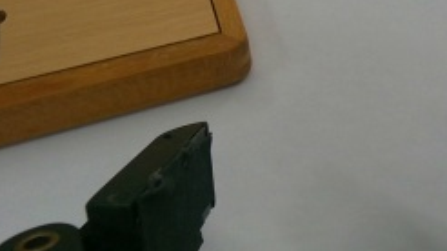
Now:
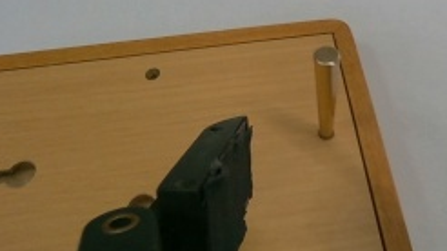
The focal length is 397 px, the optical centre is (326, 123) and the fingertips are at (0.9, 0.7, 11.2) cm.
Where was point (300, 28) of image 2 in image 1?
out of view
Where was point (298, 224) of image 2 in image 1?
[141, 12]
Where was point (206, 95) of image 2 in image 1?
out of view
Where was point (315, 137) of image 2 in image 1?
out of view
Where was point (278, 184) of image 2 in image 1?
out of view
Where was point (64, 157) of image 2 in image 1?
out of view
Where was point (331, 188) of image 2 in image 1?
out of view
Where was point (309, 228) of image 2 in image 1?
[151, 14]
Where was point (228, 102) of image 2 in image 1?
out of view
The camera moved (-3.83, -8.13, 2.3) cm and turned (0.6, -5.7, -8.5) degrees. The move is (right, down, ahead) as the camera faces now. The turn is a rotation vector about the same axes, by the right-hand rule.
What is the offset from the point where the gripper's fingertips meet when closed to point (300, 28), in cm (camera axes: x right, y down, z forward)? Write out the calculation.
Match in image 1: out of view, so can't triangulate
Depth by eye ≈ 17.6 cm
Right of the camera = (x − centre x) × depth ÷ focal length = (300 − 326) × 17.6 ÷ 397 = -1.2 cm
Down from the camera = (y − centre y) × depth ÷ focal length = (28 − 123) × 17.6 ÷ 397 = -4.2 cm
Offset = (right, down, depth) − fingertips = (-1.2, -4.2, 17.6) − (0.9, 0.7, 11.2) = (-2.1, -4.9, 6.4) cm
Is that point where the fingertips would close? no
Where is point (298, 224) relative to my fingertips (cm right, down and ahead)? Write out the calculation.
Match in image 1: (141, 12)
Lens distortion: small
Without the rotation = (141, 12) rotated by (-0.6, 5.7, 8.5) degrees = (205, -2)
Shift in y = -2 − 224 = -226 px
Pixels from centre = -2 − 123 = -125 px
Depth = (focal length × move down − pixels from centre × move ahead) ÷ shift = (397 × (-8.13) − (-125) × 2.3) ÷ (-226) = (-3227.61 − (-287.5)) ÷ (-226) = -2940.11 ÷ (-226) = 13.0 cm
Right of the camera = (x − centre x) × depth ÷ focal length = (298 − 326) × 13.0 ÷ 397 = -0.9 cm
Down from the camera = (y − centre y) × depth ÷ focal length = (224 − 123) × 13.0 ÷ 397 = 3.3 cm
Offset = (right, down, depth) − fingertips = (-0.9, 3.3, 13.0) − (0.9, 0.7, 11.2) = (-1.8, 2.6, 1.8) cm
Is that point where the fingertips would close? no
